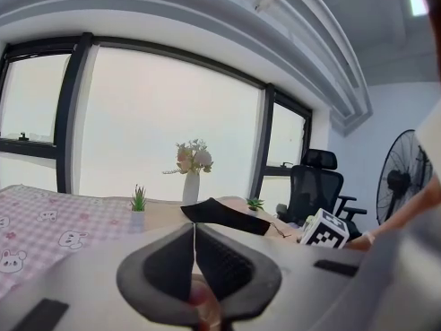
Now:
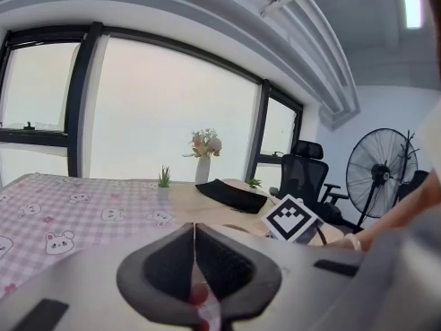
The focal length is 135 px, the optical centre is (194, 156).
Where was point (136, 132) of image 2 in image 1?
[126, 144]
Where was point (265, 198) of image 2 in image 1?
[267, 223]
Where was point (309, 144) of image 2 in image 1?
[321, 153]
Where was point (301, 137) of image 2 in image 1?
[312, 146]
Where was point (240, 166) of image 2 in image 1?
[244, 180]
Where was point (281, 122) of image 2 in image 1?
[289, 129]
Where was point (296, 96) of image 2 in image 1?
[304, 100]
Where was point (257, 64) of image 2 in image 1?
[258, 66]
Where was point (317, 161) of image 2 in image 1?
[331, 171]
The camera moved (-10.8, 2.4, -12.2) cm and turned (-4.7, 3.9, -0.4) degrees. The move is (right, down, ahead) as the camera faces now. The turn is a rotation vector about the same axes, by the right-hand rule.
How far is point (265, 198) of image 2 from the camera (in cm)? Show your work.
Same point in image 1: (267, 223)
Lens distortion: too large to triangulate
Depth by eye ≈ 67.3 cm
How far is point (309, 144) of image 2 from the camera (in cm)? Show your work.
Same point in image 1: (321, 153)
Lens distortion: too large to triangulate
Depth by eye ≈ 120.1 cm
